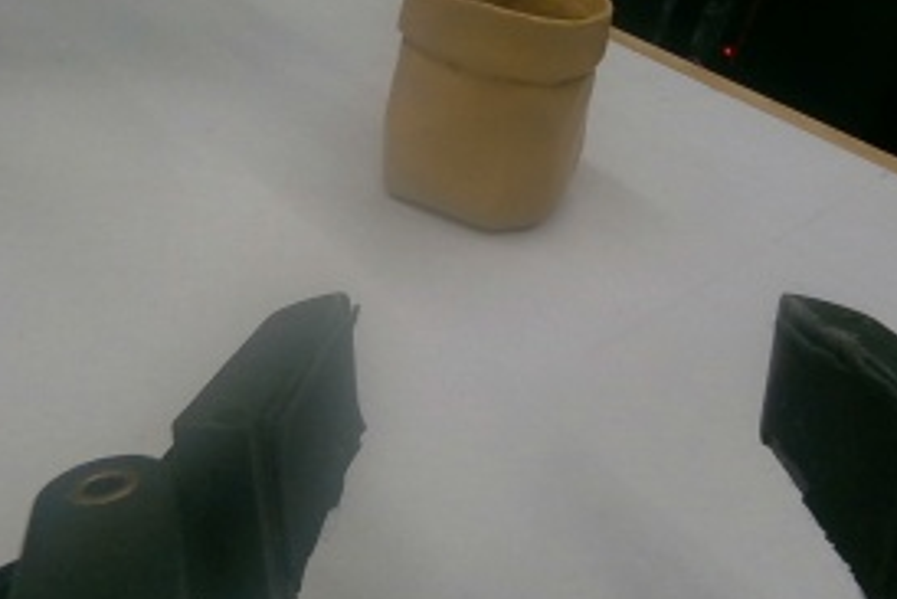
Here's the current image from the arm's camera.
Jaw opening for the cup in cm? about 6.7 centimetres
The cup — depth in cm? about 22.3 centimetres
